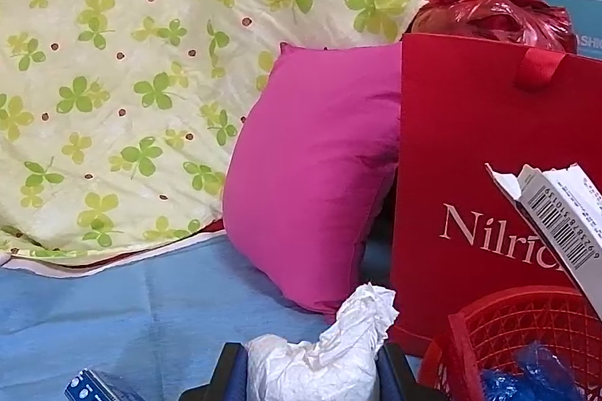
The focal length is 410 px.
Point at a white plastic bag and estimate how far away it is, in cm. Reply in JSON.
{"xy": [314, 395], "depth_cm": 10.6}
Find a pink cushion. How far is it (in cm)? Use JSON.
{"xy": [310, 175], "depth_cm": 49.1}
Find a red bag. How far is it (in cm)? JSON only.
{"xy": [551, 124], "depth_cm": 24.0}
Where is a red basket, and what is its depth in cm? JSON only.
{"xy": [499, 338], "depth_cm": 29.7}
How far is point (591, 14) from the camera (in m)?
0.424
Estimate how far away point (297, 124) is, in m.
0.528
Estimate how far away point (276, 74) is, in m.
0.648
